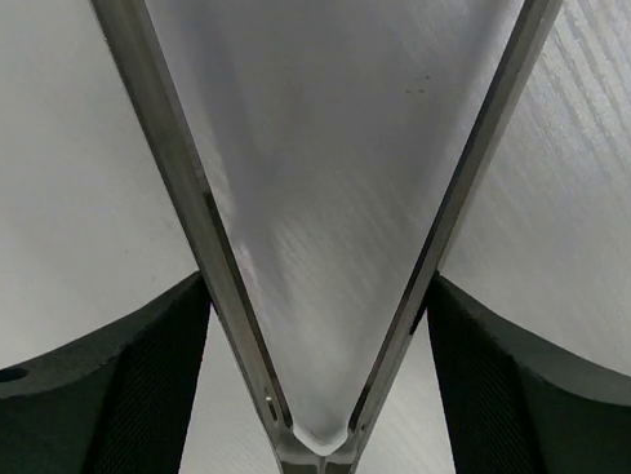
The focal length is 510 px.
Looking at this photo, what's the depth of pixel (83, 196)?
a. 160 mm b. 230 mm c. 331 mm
a. 160 mm
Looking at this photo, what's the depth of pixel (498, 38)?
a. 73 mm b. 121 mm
b. 121 mm
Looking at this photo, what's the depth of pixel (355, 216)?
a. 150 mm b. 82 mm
a. 150 mm
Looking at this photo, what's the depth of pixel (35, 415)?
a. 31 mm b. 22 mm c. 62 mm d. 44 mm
c. 62 mm
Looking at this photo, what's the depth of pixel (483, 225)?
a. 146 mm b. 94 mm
a. 146 mm
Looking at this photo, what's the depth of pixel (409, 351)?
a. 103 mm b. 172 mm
b. 172 mm
